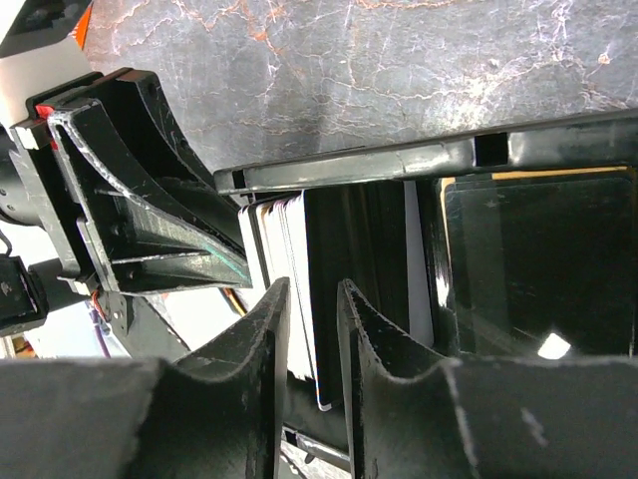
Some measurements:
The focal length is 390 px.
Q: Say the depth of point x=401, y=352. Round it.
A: That's 0.08 metres.
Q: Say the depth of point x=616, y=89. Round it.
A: That's 0.13 metres.
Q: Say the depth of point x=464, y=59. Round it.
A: That's 0.16 metres.
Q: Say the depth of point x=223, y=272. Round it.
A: That's 0.22 metres.
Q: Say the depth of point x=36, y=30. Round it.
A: That's 0.16 metres.
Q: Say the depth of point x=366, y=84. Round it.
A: That's 0.19 metres.
